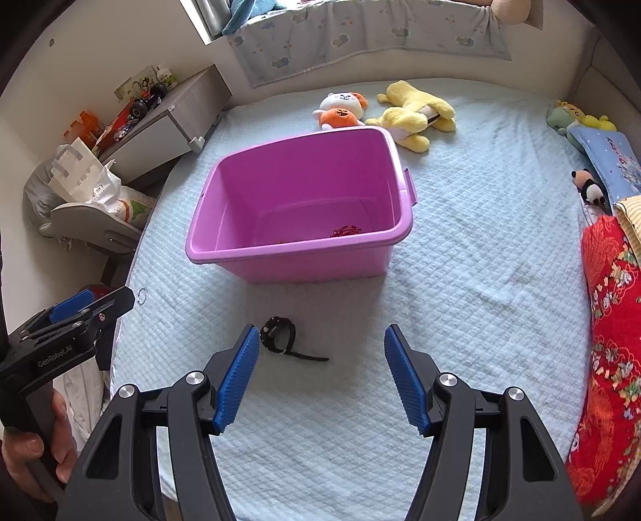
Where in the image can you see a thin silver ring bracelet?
(141, 295)

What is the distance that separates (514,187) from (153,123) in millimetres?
1129

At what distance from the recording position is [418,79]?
733 mm

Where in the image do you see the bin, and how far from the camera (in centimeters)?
[224,209], 47.5 centimeters

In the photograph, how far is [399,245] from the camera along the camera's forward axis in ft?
1.58

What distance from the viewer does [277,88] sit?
864 mm

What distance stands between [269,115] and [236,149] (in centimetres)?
21.2

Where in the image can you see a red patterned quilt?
(613, 341)

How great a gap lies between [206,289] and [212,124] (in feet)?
2.50

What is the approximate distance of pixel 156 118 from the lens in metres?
0.57

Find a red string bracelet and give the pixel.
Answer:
[345,231]

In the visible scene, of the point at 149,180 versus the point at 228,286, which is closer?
the point at 228,286

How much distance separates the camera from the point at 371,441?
35.4 centimetres

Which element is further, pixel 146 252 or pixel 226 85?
pixel 226 85

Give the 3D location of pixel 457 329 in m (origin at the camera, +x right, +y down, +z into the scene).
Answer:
(0.249, 0.102, 0.396)

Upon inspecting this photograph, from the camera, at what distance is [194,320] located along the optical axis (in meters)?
0.53

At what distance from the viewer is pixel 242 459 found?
1.246 feet

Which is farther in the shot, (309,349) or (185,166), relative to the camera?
(185,166)

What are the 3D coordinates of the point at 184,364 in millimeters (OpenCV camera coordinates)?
(-326, 216, 492)

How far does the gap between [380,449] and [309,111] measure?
1.01m

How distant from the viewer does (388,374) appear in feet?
1.30
